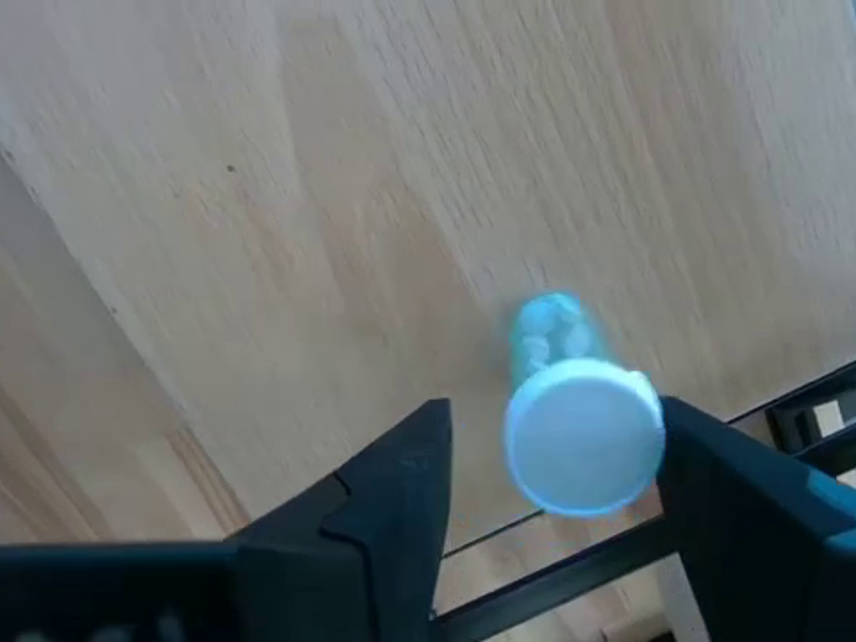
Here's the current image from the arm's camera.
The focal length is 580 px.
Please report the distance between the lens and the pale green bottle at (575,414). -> 8.9 centimetres
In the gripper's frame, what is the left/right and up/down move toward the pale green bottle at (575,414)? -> 0.0 centimetres right, then 1.1 centimetres up
